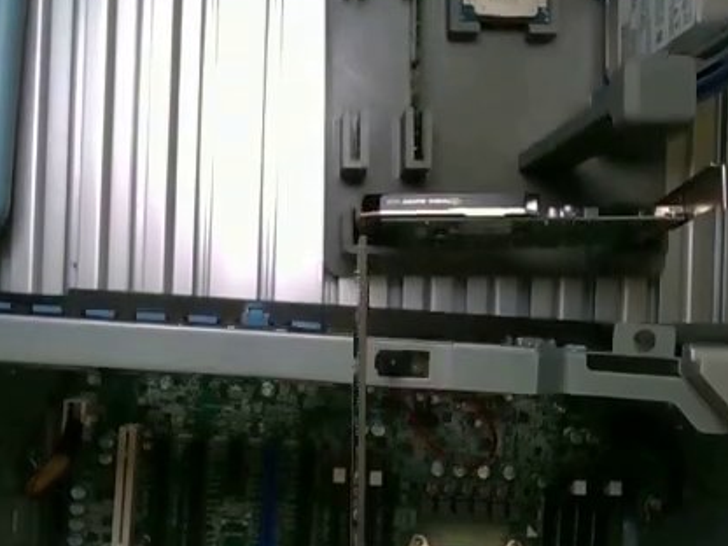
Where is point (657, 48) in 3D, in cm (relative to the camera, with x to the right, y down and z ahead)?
(14.9, -11.5, 37.4)

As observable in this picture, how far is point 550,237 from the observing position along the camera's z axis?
383 millimetres

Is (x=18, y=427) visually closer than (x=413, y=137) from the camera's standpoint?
Yes

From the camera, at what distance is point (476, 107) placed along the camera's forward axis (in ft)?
1.412

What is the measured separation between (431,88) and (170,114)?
0.159 metres

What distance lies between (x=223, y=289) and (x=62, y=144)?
0.435 feet

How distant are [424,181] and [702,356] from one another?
19.9cm

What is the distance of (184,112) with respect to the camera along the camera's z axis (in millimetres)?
421

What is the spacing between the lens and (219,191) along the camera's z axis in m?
0.419

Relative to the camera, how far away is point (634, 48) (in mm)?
399

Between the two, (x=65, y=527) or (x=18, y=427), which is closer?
(x=18, y=427)

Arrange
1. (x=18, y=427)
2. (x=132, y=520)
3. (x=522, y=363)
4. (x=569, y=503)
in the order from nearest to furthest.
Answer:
(x=522, y=363), (x=18, y=427), (x=132, y=520), (x=569, y=503)

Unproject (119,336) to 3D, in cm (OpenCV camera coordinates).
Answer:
(-8.8, 2.3, 24.0)

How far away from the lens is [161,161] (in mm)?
417

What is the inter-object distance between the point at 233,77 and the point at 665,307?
302 millimetres

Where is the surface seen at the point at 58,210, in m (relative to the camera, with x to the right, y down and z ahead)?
(-0.186, -0.038, 0.407)

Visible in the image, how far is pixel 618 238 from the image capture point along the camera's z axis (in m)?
0.380

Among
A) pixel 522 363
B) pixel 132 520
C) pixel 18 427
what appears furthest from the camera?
pixel 132 520

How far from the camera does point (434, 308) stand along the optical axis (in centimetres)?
42.7

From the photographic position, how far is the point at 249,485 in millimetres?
389

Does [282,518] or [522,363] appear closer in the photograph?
[522,363]

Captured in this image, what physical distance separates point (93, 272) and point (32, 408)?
100 millimetres

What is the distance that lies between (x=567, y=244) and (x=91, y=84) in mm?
297
